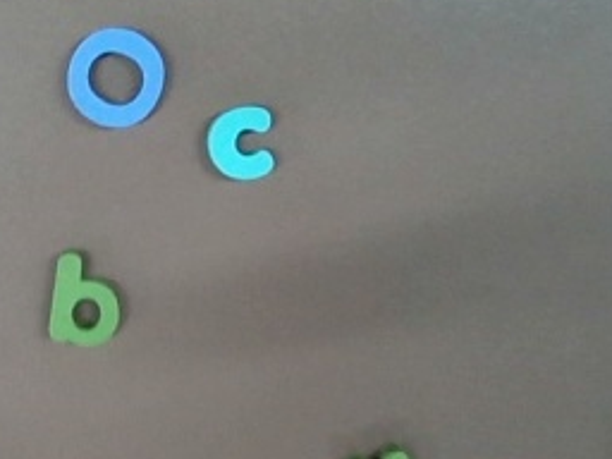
The range from the camera to pixel column 288, row 58 is 13.0 inches.
The range from the camera to pixel column 436, row 75 is 13.4 inches.
The range from the camera to pixel column 51, row 381 is 13.1 inches.
The range from the camera to pixel column 493, row 182 is 13.8 inches.
The range from the camera to pixel column 87, row 247 is 12.9 inches.
The range from the camera to pixel column 510, row 381 is 14.4 inches.
The range from the camera to pixel column 359, row 87 is 13.3 inches.
